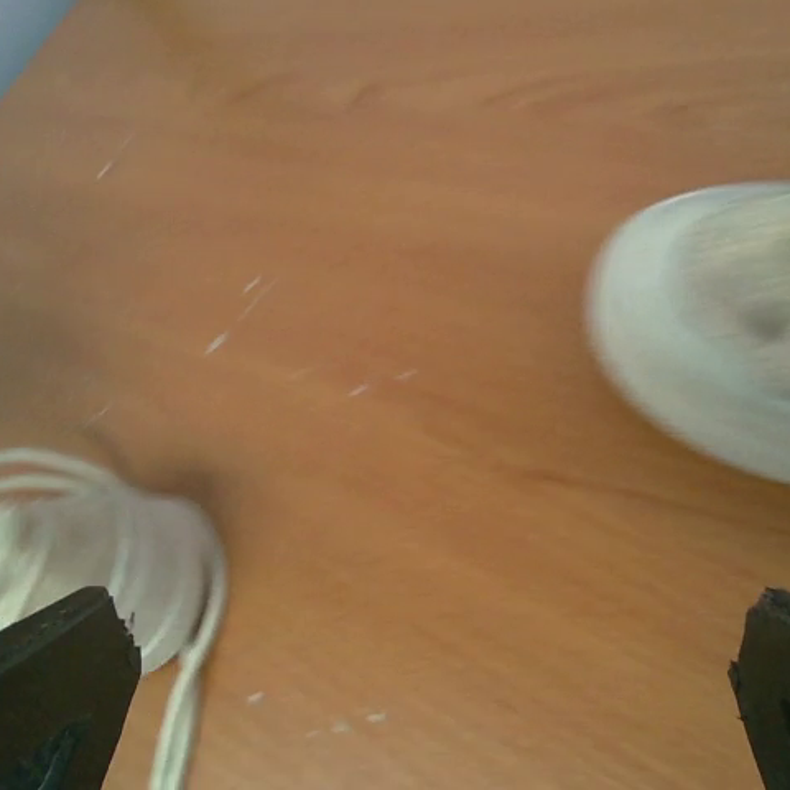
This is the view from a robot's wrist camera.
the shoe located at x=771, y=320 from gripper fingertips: 16.6 centimeters
